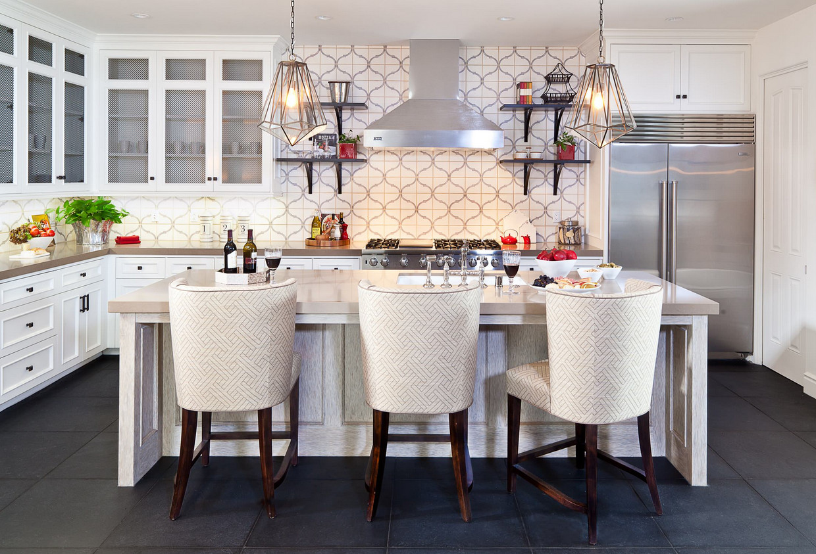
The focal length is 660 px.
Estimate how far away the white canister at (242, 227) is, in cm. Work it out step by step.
Edges: (243, 215), (241, 243)
Physical size: about 22.7 cm
Size in the image = sqrt((243 - 241)^2 + (243 - 215)^2) = 28 px
Distance from the camera = focal length * physical size / size in the image = 660 * 22.7 / 28 = 535.1 cm
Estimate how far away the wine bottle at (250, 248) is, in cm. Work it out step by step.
Edges: (249, 229), (249, 273)
Physical size: about 20.0 cm
Size in the image = 273 - 229 = 44 px
Distance from the camera = focal length * physical size / size in the image = 660 * 20.0 / 44 = 300.0 cm
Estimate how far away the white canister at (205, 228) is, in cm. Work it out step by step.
Edges: (206, 215), (205, 242)
Physical size: about 21.8 cm
Size in the image = sqrt((206 - 205)^2 + (242 - 215)^2) = 27 px
Distance from the camera = focal length * physical size / size in the image = 660 * 21.8 / 27 = 532.9 cm
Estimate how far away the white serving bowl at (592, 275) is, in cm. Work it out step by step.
Edges: (577, 270), (602, 276)
Physical size: about 11.9 cm
Size in the image = sqrt((602 - 577)^2 + (276 - 270)^2) = 26 px
Distance from the camera = focal length * physical size / size in the image = 660 * 11.9 / 26 = 302.1 cm
